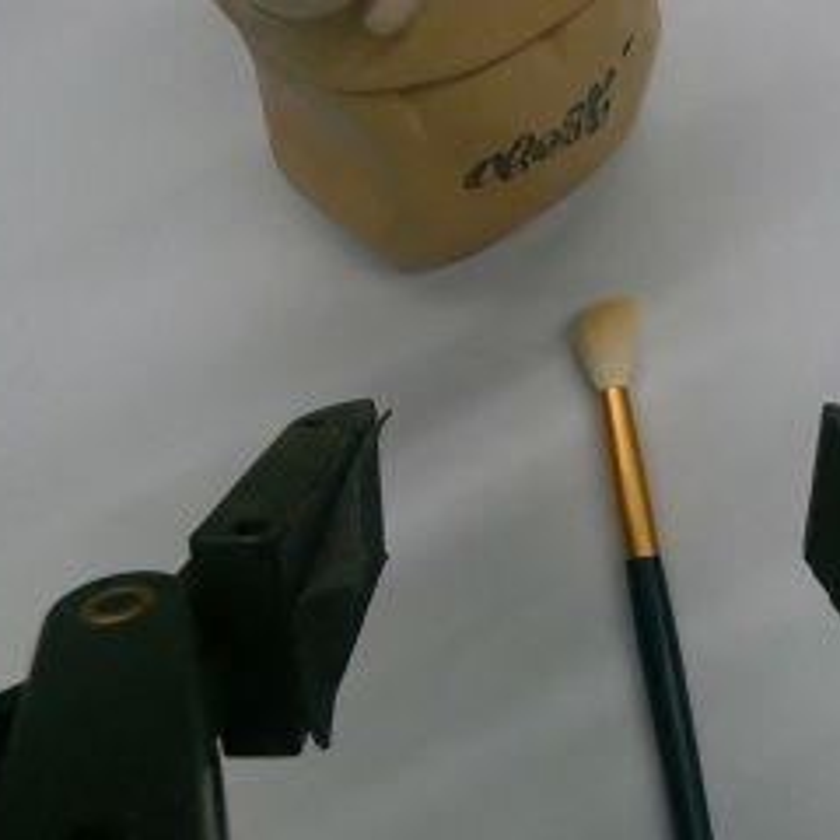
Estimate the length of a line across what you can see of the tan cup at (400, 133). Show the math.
True size ~ 7.3 cm
Opposite edges: (271, 133), (624, 133)
Apparent size = 624 - 271 = 353 px
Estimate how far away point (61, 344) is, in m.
0.177
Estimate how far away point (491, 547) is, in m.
0.161
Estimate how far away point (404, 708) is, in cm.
15.5
